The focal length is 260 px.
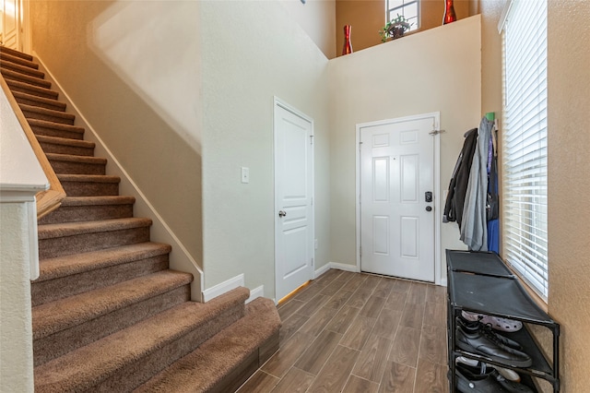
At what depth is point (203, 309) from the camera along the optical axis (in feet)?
5.56

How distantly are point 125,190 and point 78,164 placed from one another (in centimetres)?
49

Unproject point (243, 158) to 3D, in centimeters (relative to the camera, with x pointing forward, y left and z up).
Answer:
(221, 44, 33)

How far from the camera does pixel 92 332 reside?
1322 millimetres

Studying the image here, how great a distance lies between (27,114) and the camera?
2445 mm

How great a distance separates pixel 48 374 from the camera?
3.52 feet

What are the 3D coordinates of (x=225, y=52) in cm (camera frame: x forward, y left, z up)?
(204, 55, 114)

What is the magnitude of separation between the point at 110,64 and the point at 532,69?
10.6 ft

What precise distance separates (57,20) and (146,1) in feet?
5.81

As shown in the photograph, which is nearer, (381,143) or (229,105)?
(229,105)

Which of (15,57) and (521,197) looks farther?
(15,57)

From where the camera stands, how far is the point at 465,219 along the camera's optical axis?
2.13 meters

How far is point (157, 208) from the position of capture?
209 cm

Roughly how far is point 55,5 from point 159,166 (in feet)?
9.05

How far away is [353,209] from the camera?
3.59 metres

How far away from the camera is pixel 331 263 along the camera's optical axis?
147 inches

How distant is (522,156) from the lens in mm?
1601

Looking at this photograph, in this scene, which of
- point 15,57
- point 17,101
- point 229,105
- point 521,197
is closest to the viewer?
point 521,197

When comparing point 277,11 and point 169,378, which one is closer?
point 169,378

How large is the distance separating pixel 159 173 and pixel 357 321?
209 cm

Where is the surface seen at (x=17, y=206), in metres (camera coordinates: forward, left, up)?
(0.61, 0.66, -0.02)

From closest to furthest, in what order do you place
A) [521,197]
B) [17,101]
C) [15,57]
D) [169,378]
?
[169,378] < [521,197] < [17,101] < [15,57]

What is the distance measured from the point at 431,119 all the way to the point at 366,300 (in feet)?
7.33
